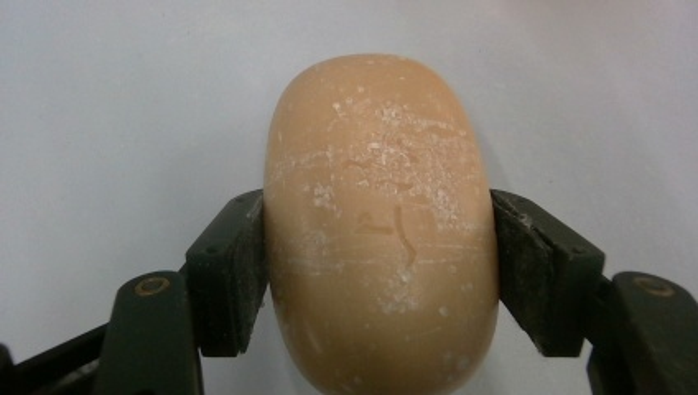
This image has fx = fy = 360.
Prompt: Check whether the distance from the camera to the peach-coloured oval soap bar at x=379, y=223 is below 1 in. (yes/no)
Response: no

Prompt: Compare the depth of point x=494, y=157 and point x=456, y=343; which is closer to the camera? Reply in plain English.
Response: Comparing point x=494, y=157 with point x=456, y=343, the nearer to the camera is point x=456, y=343.

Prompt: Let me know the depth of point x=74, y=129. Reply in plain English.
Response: Point x=74, y=129 lies at roughly 5.1 in from the camera.

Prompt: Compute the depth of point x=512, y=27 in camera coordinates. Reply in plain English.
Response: In this image, the depth of point x=512, y=27 is roughly 5.3 in.

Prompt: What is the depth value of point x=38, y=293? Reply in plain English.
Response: From where the picture was taken, point x=38, y=293 is about 4.7 in away.

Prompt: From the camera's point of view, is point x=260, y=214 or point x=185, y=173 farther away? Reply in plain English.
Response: Ranking point x=185, y=173 and point x=260, y=214 by depth, the farther comes out as point x=185, y=173.

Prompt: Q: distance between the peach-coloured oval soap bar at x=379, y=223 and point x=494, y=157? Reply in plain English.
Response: The real-world distance between the peach-coloured oval soap bar at x=379, y=223 and point x=494, y=157 is approximately 2.9 in.

